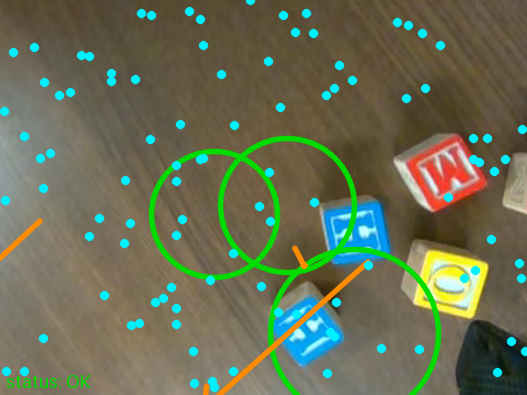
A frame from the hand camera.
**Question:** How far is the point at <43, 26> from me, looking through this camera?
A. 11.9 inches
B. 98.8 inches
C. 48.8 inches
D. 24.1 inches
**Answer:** A.

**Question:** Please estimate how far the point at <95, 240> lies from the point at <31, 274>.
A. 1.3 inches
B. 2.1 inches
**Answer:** B.

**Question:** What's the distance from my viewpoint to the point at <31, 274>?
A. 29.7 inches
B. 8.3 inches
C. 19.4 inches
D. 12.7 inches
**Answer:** D.

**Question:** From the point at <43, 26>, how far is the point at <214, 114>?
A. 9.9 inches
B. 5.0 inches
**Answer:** B.

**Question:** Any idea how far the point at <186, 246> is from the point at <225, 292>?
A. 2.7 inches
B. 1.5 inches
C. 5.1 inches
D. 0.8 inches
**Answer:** B.

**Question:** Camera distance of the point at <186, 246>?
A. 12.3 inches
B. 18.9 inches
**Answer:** A.

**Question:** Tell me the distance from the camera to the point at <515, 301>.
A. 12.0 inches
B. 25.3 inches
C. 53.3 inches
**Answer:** A.

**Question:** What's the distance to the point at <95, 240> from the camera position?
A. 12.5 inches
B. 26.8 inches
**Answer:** A.

